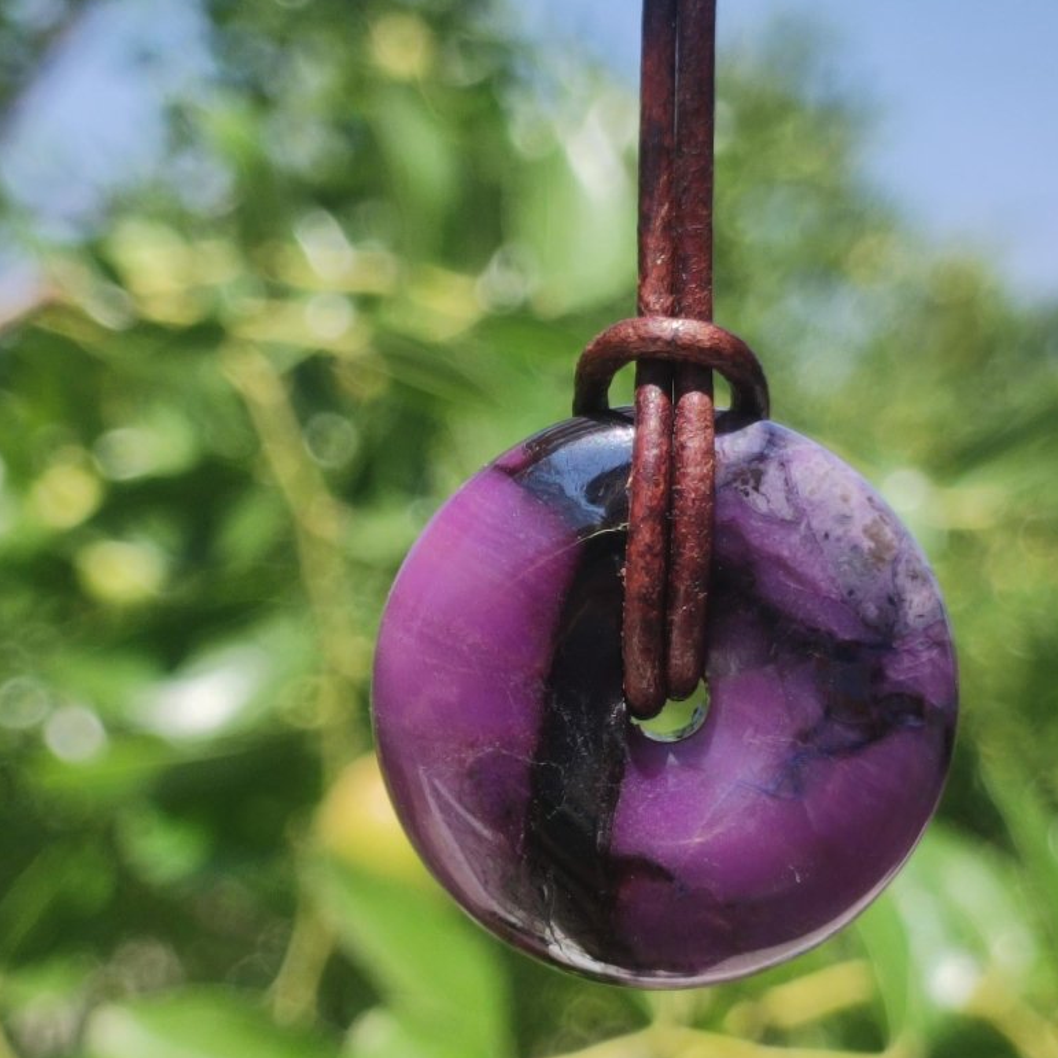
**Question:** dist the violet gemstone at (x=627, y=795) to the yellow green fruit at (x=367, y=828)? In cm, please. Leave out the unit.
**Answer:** 12.8

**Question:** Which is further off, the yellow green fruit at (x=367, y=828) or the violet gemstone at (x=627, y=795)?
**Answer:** yellow green fruit

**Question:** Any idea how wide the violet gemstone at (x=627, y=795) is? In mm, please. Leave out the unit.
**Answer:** 37

